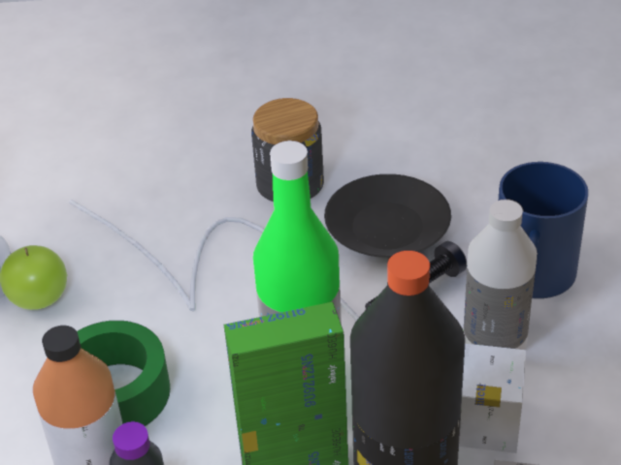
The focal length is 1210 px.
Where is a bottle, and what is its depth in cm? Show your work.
Location: (75, 401)
Edges: (36, 406), (114, 387)
Span in the image = √((114 - 36)² + (406 - 387)²) = 80 px
True span ≈ 6.6 cm
Distance from the camera = focal length × true span / span in the image = 1210 × 6.6 / 80 = 99.8 cm
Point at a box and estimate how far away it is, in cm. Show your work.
Location: (492, 397)
Edges: (488, 449), (495, 347)
Span in the image = √((495 - 488)² + (449 - 347)²) = 102 px
True span ≈ 9.5 cm
Distance from the camera = focal length × true span / span in the image = 1210 × 9.5 / 102 = 112.7 cm
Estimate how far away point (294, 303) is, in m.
1.05
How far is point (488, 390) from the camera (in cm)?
108.7
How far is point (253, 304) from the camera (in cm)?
128.3
